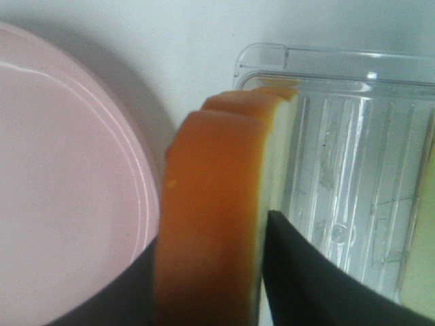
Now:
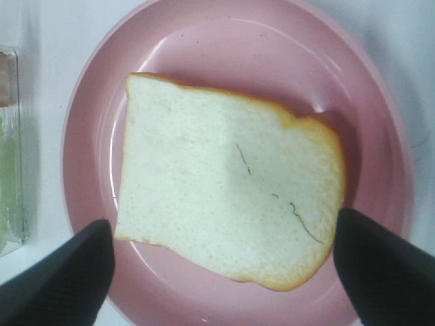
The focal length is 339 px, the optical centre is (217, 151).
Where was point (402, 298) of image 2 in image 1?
on the gripper
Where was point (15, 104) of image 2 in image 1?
out of view
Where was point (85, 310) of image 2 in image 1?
on the gripper
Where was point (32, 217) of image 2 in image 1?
out of view
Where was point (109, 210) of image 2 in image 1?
out of view
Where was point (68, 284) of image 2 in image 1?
on the gripper
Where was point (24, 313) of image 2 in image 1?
on the gripper
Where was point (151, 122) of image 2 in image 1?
out of view
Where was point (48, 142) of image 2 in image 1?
out of view
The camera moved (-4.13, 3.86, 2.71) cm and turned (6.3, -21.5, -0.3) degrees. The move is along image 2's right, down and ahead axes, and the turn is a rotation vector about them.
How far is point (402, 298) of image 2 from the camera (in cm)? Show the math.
In image 1: it moves with the camera, so can't triangulate
Depth by eye ~ 8.2 cm
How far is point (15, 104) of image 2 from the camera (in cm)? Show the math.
In image 1: out of view, so can't triangulate
Depth by eye ~ 29.7 cm
